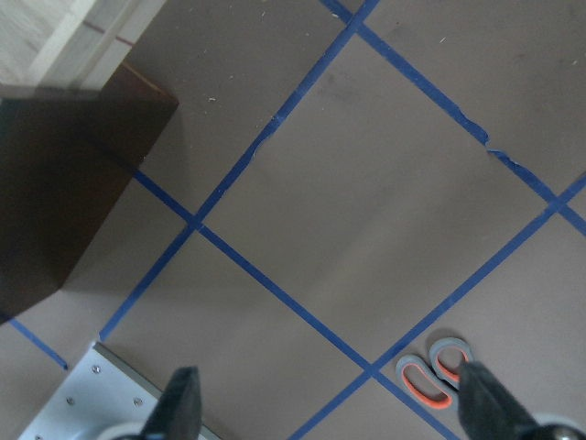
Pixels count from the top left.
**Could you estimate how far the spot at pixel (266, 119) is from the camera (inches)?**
approximately 16 in

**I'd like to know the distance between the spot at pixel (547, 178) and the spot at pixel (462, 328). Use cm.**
approximately 16 cm

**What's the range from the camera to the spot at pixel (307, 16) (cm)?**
approximately 37 cm

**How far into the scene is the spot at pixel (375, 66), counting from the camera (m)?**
approximately 0.37 m

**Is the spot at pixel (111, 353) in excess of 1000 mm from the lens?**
no

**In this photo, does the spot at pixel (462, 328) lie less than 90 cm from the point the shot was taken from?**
yes

